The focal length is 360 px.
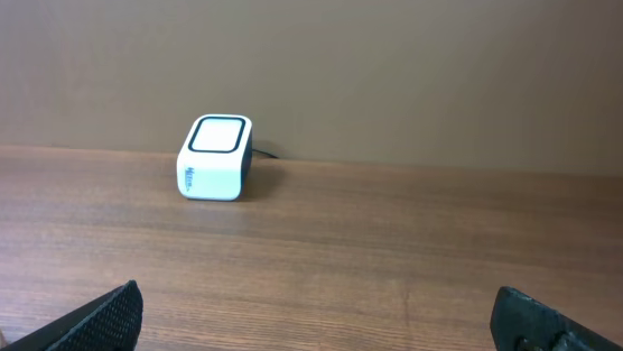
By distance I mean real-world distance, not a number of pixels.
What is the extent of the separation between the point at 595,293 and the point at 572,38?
36.1 centimetres

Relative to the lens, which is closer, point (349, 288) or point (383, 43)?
point (349, 288)

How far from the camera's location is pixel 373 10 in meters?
0.52

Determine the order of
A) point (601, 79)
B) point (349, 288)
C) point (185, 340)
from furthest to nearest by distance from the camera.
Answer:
point (601, 79) → point (349, 288) → point (185, 340)

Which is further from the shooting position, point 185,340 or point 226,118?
point 226,118

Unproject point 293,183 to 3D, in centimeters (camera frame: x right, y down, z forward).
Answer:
(-2.8, 1.2, 56.0)

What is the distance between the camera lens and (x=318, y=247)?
16.38 inches

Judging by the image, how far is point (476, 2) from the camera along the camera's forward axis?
1.645 feet

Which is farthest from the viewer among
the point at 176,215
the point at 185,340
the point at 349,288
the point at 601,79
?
the point at 601,79

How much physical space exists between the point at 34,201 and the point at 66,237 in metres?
0.12

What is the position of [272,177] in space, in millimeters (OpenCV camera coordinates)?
(-60, 3, 575)

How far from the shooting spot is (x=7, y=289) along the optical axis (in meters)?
0.35

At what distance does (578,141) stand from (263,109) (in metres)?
0.52

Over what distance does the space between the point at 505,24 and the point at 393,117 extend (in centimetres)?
20.5

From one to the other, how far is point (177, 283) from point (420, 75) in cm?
44.2

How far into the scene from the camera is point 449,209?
49.7 centimetres

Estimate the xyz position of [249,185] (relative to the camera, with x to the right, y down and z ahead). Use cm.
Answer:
(-9.3, 1.5, 55.0)

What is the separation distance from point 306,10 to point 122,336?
0.52 metres

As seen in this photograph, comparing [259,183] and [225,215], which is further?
[259,183]

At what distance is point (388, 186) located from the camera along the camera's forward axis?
1.813ft

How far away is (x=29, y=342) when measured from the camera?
0.07m

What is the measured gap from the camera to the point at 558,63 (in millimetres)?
526

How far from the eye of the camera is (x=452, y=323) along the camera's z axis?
1.052 feet
